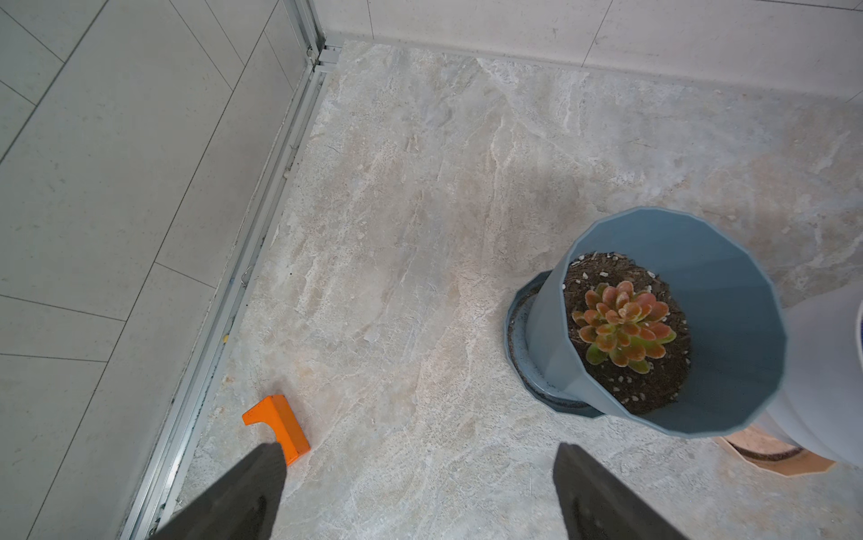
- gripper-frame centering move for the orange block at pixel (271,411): left: 133 mm, then down: 131 mm
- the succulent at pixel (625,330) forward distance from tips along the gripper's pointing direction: 117 mm
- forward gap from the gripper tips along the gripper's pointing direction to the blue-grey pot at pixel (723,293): 128 mm
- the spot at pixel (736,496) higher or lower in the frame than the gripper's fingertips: lower
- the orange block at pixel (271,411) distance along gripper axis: 132 mm
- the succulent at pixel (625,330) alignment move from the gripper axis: right: 149 mm, then down: 39 mm
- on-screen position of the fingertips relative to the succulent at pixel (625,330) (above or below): below
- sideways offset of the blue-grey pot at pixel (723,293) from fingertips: right: 220 mm
